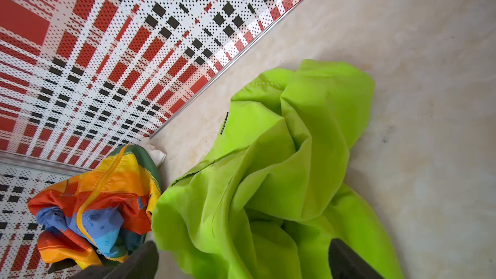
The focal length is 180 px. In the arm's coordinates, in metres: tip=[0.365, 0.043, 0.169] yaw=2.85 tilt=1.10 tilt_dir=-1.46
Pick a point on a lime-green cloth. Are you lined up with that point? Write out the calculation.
Lime-green cloth: at (303, 107)
Where the gripper would land, going straight down: (314, 251)
Gap right in the image ≈ 0.018 m (measured parallel to the ground, though from here the point appears left of the landing spot)
Gap up in the image ≈ 0.140 m
Image right, in the arm's axes = (cos(yaw), sin(yaw)) = (cos(2.85), sin(2.85)) = (-0.958, 0.287)
Image up, in the arm's axes = (-sin(yaw), cos(yaw)) = (-0.287, -0.958)
Move = gap right * image right + gap up * image up = 0.018 * (-0.958, 0.287) + 0.140 * (-0.287, -0.958) = (-0.057, -0.129) m
Goal = tip + move = (0.365, 0.043) + (-0.057, -0.129) = (0.308, -0.086) m
Distance to move = sqrt((-0.057)^2 + (-0.129)^2) = 0.141 m
Lined up (within 0.02 m)? 0.141 >= 0.02, so no
